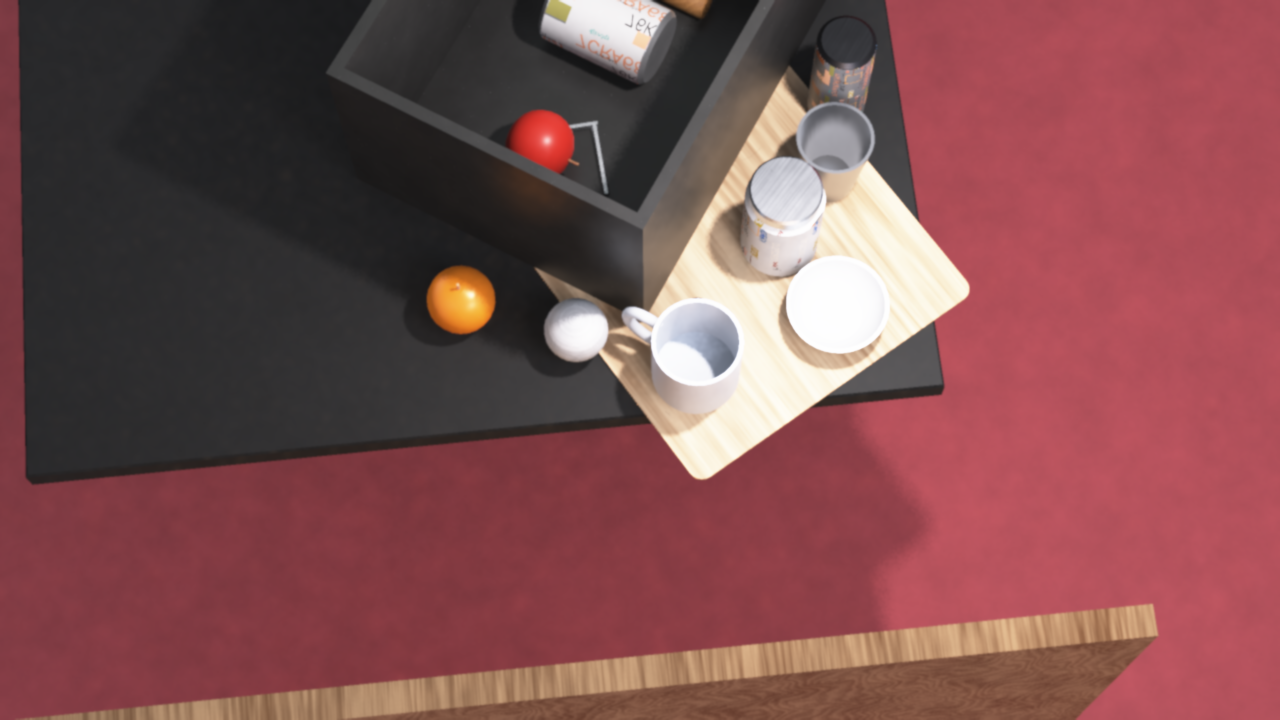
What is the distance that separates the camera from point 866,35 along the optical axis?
6.631ft

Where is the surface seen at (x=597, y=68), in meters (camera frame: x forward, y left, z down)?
(2.156, 0.040, -0.274)

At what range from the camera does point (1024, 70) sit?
292.2 cm

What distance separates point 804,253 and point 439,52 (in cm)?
39.4

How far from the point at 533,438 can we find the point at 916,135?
62.1cm

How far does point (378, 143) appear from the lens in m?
2.007

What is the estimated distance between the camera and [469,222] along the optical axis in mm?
2074

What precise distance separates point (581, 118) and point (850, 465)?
77.1 centimetres

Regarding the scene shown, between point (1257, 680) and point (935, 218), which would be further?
point (935, 218)

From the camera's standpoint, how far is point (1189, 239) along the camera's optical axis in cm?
284.6

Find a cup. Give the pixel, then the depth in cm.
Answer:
[835, 145], 210.9 cm

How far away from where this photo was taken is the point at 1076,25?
2.943 m

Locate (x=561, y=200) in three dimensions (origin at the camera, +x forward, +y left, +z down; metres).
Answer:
(1.904, 0.065, -0.132)

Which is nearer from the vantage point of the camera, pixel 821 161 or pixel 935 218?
pixel 821 161

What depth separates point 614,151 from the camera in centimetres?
212.9

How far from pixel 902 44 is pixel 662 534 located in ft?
2.345

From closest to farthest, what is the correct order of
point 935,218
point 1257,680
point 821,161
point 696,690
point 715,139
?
point 696,690 < point 715,139 < point 821,161 < point 1257,680 < point 935,218

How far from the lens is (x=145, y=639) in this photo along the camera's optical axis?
8.817ft

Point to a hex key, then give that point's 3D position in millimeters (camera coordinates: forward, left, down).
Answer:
(597, 150), at (2123, 39, -194)
